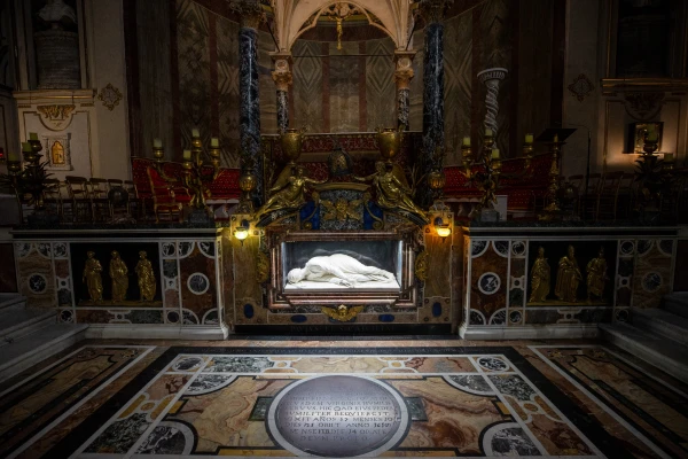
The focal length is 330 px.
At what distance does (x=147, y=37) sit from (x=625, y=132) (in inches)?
503

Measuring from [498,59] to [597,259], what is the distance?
7988 millimetres

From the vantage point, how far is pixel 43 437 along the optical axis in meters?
2.49

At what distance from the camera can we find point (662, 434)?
250 centimetres

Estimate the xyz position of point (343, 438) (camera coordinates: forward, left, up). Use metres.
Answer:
(2.43, 0.00, -1.52)

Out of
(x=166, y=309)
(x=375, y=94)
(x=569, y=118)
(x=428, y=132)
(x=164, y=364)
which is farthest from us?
(x=375, y=94)

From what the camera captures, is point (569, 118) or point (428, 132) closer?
point (428, 132)

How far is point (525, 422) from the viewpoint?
2629mm

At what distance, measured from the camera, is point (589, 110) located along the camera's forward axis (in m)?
8.34

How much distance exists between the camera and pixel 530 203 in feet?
26.4

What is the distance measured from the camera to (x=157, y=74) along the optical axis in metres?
9.23

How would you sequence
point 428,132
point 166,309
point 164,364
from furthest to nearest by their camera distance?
point 428,132
point 166,309
point 164,364

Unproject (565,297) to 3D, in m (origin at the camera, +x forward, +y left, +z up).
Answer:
(4.16, -2.77, -0.85)

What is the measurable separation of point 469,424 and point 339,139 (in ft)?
20.3

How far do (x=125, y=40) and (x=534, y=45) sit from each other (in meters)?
10.7

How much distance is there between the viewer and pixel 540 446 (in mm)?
2371

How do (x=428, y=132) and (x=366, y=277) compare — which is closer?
(x=366, y=277)

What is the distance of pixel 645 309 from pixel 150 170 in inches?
394

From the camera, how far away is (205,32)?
34.3 feet

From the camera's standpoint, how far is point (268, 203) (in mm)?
4215

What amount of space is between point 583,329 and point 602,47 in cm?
780

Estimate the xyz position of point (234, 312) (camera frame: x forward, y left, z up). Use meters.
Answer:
(4.36, 1.43, -1.09)
